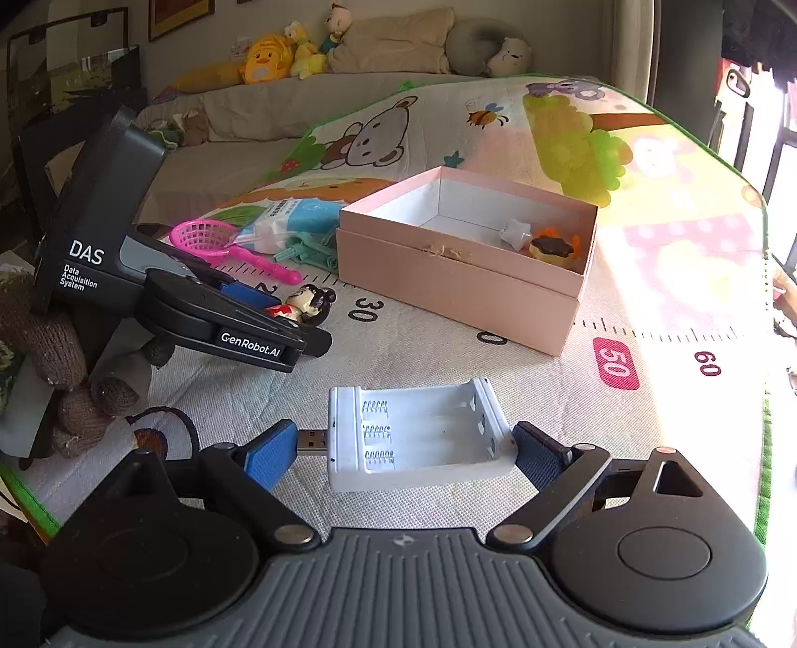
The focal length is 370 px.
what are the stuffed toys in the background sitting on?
the sofa
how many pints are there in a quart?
two pints
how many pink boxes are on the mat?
just one
Which is at less depth: the white battery charger near (419, 434) or the doll near (304, 307)?
That's the white battery charger.
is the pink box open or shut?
it's open, so you can see inside it.
